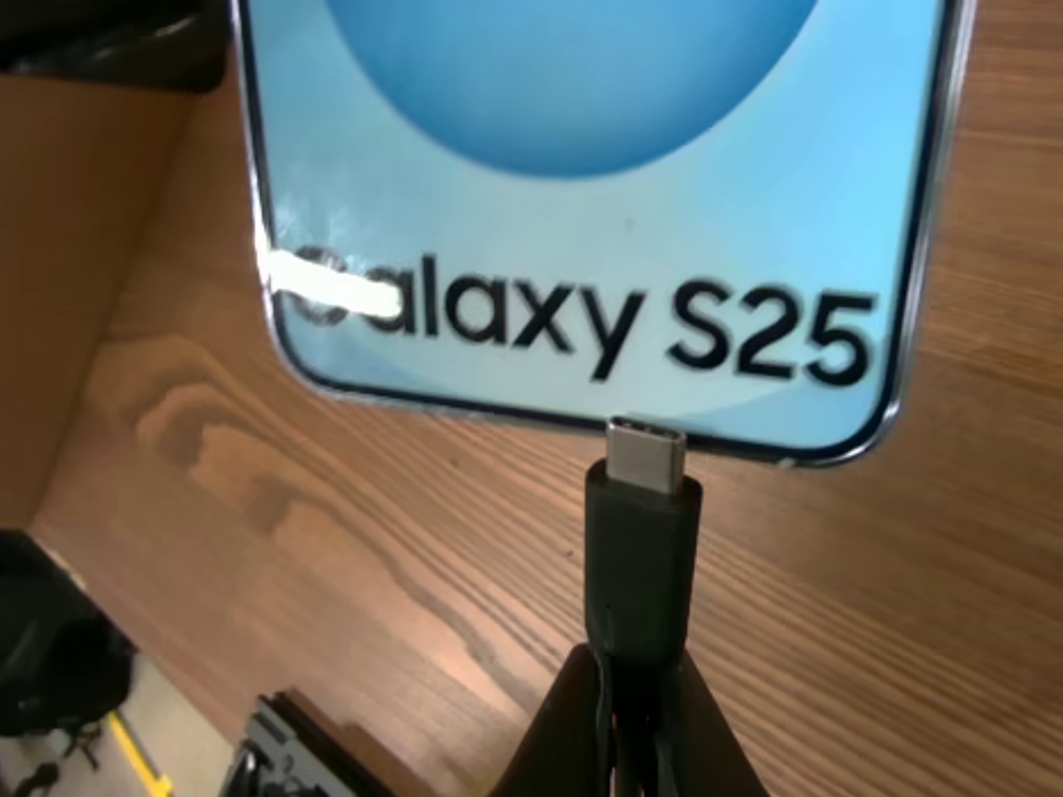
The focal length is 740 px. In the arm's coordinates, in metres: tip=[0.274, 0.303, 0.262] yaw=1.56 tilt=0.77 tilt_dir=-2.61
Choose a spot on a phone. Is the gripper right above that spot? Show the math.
Phone: at (597, 194)
Going straight down, the gripper lands at: (902, 600)
Error right in the picture ≈ 0.012 m (measured parallel to the ground, though from here the point appears left of the landing spot)
Error up in the picture ≈ 0.048 m
Picture right, in the arm's axes = (cos(yaw), sin(yaw)) = (cos(1.56), sin(1.56)) = (0.011, 1.000)
Picture up, in the arm's axes = (-sin(yaw), cos(yaw)) = (-1.000, 0.011)
Move = error right × picture right + error up × picture up = 0.012 × (0.011, 1.000) + 0.048 × (-1.000, 0.011) = (-0.048, 0.013) m
New position = tip + move = (0.274, 0.303) + (-0.048, 0.013) = (0.226, 0.316) m
Length of the move = √((-0.048)² + 0.013²) = 0.050 m
Lined up (within 0.02 m)? 0.050 ≥ 0.02, so no
